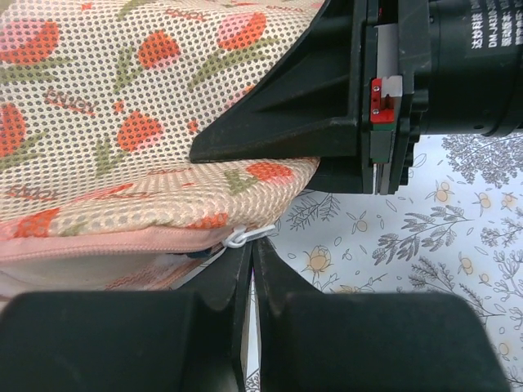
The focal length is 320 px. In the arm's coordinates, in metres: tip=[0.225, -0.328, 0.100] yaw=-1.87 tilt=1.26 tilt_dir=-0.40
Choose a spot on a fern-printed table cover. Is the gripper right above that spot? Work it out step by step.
Fern-printed table cover: at (447, 234)
Where the gripper would land: (252, 237)
Gap right in the picture ≈ 0.191 m
Gap up in the picture ≈ 0.032 m
Picture right, in the arm's axes = (cos(yaw), sin(yaw)) = (cos(-1.87), sin(-1.87)) = (-0.295, -0.956)
Picture up, in the arm's axes = (-sin(yaw), cos(yaw)) = (0.956, -0.295)
Move = gap right × picture right + gap up × picture up = 0.191 × (-0.295, -0.956) + 0.032 × (0.956, -0.295) = (-0.026, -0.192) m
Goal = tip + move = (0.225, -0.328) + (-0.026, -0.192) = (0.199, -0.520) m
Length of the move = √((-0.026)² + (-0.192)²) = 0.194 m
Lined up (within 0.02 m)? 0.194 ≥ 0.02, so no
